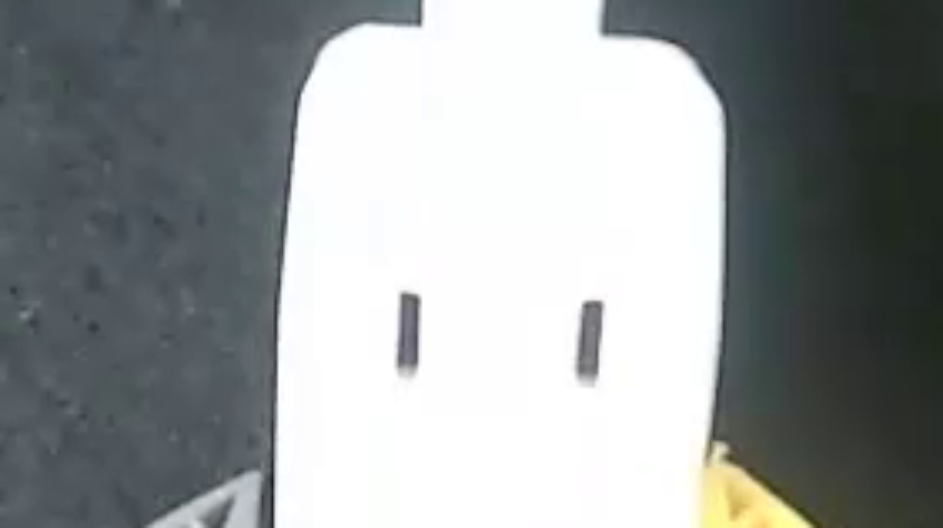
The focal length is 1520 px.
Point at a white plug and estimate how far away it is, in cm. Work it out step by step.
Position in the image: (506, 198)
Opposite edges: (282, 316), (716, 344)
Apparent span = √((716 - 282)² + (344 - 316)²) = 435 px
Physical span ≈ 3.1 cm
Depth = focal length · physical span / apparent span = 1520 · 3.1 / 435 = 10.8 cm
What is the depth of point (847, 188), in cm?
14.3
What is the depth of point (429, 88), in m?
0.11
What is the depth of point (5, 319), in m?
0.16
